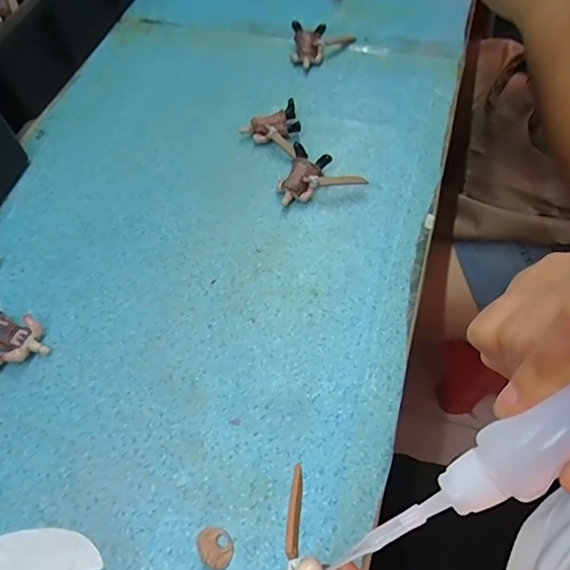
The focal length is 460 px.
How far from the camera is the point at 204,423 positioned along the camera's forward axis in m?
0.330

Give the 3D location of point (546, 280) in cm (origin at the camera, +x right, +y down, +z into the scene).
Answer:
(9.2, -0.2, 16.3)

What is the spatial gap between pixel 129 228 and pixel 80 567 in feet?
0.861

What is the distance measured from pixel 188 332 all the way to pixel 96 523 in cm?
14.3

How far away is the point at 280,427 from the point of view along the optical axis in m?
0.328

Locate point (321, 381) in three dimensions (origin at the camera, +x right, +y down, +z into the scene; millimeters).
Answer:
(27, 72, 344)

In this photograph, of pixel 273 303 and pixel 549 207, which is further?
pixel 549 207

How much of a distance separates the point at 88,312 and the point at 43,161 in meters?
0.190

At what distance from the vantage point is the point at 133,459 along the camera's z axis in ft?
1.053

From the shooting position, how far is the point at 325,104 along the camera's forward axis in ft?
1.606

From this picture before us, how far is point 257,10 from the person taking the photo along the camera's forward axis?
57.4 cm

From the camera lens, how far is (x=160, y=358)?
0.358m

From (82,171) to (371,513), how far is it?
39.9cm

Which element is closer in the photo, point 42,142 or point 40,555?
point 40,555

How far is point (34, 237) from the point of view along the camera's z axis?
0.421 meters

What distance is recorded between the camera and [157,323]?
0.373 meters

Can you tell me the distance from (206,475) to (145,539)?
0.171 ft

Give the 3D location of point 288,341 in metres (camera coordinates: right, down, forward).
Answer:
(0.003, 0.044, 0.361)

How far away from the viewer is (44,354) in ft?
1.181

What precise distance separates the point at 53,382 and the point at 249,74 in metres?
0.379

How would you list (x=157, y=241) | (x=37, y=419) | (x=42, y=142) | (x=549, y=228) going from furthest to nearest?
(x=549, y=228), (x=42, y=142), (x=157, y=241), (x=37, y=419)

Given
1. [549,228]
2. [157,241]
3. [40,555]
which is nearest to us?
[40,555]
